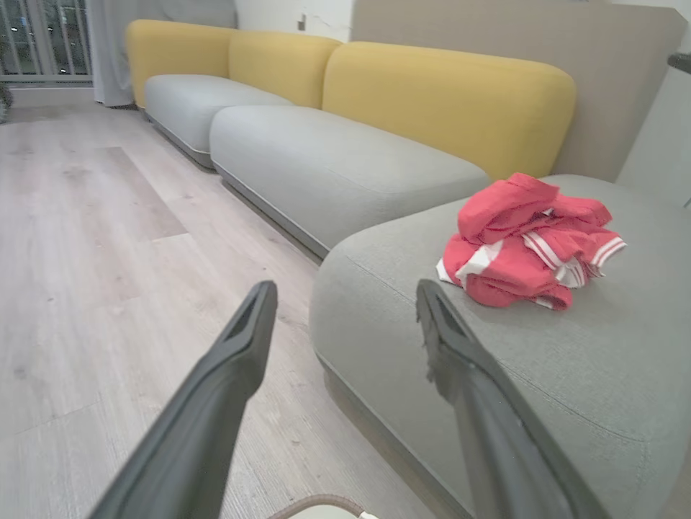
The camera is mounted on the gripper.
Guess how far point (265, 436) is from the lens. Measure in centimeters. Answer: 67.0
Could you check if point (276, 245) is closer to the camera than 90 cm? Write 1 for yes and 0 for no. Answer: 0
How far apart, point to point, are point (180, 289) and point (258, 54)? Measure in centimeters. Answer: 185.8
